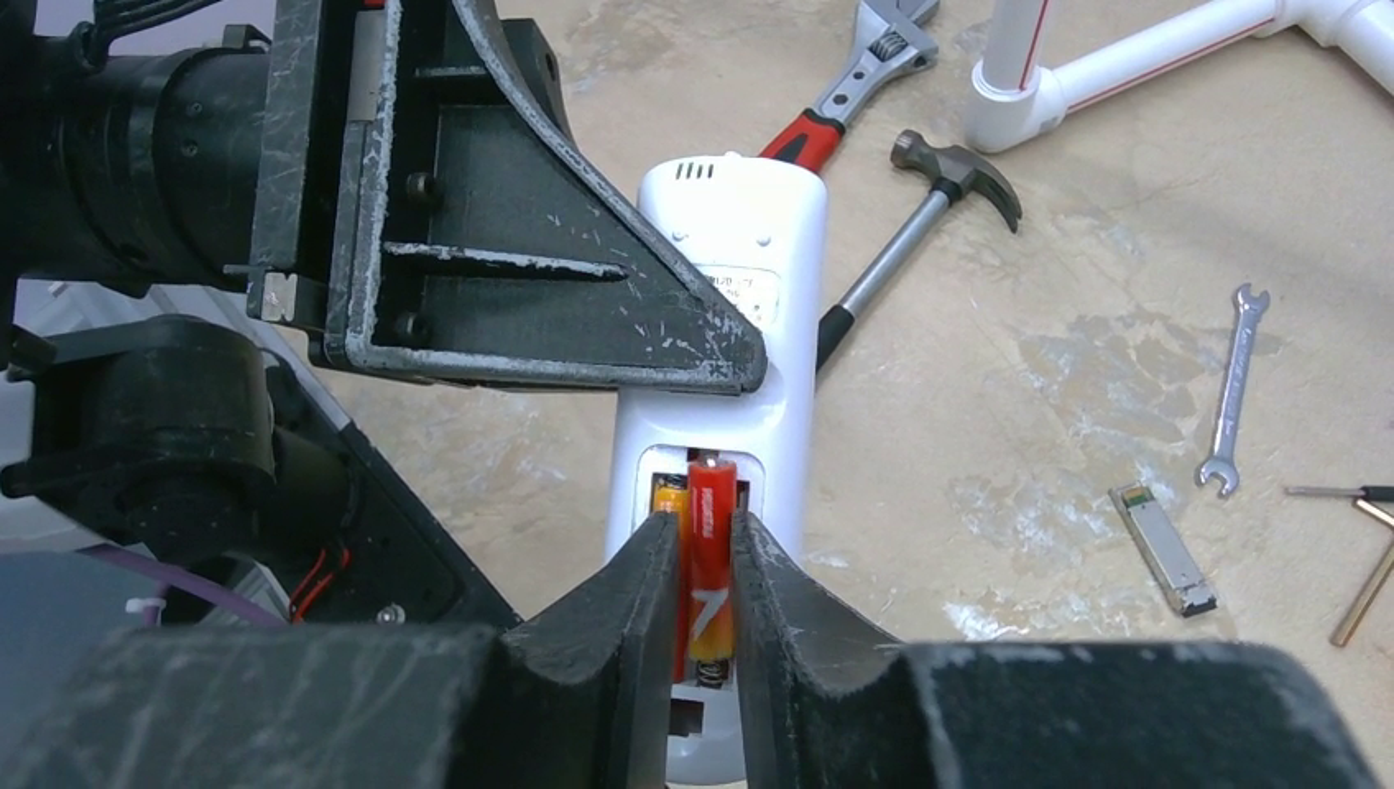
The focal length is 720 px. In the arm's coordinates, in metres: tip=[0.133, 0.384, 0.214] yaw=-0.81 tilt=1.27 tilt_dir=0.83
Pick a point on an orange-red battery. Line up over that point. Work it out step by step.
Orange-red battery: pixel (709, 469)
Where the gripper would land: (701, 530)
Error right in the picture ≈ 0.003 m
Error up in the picture ≈ 0.013 m
Picture right, in the arm's axes = (cos(yaw), sin(yaw)) = (cos(-0.81), sin(-0.81)) = (0.689, -0.724)
Picture up, in the arm's axes = (-sin(yaw), cos(yaw)) = (0.724, 0.689)
Move = error right × picture right + error up × picture up = 0.003 × (0.689, -0.724) + 0.013 × (0.724, 0.689) = (0.011, 0.007) m
New position = tip + move = (0.133, 0.384) + (0.011, 0.007) = (0.144, 0.391) m
Distance to move = √(0.011² + 0.007²) = 0.013 m
Lined up before moving (within 0.02 m)? 0.013 < 0.02, so yes
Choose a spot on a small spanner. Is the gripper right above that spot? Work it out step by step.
Small spanner: pixel (1251, 304)
Where the gripper would land: (701, 530)
Error right in the picture ≈ 0.227 m
Error up in the picture ≈ 0.150 m
Picture right, in the arm's axes = (cos(yaw), sin(yaw)) = (cos(-0.81), sin(-0.81)) = (0.689, -0.724)
Picture up, in the arm's axes = (-sin(yaw), cos(yaw)) = (0.724, 0.689)
Move = error right × picture right + error up × picture up = 0.227 × (0.689, -0.724) + 0.150 × (0.724, 0.689) = (0.265, -0.061) m
New position = tip + move = (0.133, 0.384) + (0.265, -0.061) = (0.398, 0.323) m
Distance to move = √(0.265² + (-0.061)²) = 0.272 m
Lined up (within 0.02 m)? 0.272 ≥ 0.02, so no
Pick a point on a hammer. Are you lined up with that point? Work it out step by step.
Hammer: pixel (960, 173)
Where the gripper would land: (701, 530)
Error right in the picture ≈ 0.102 m
Error up in the picture ≈ 0.235 m
Picture right, in the arm's axes = (cos(yaw), sin(yaw)) = (cos(-0.81), sin(-0.81)) = (0.689, -0.724)
Picture up, in the arm's axes = (-sin(yaw), cos(yaw)) = (0.724, 0.689)
Move = error right × picture right + error up × picture up = 0.102 × (0.689, -0.724) + 0.235 × (0.724, 0.689) = (0.240, 0.088) m
New position = tip + move = (0.133, 0.384) + (0.240, 0.088) = (0.373, 0.472) m
Distance to move = √(0.240² + 0.088²) = 0.256 m
Lined up (within 0.02 m)? 0.256 ≥ 0.02, so no
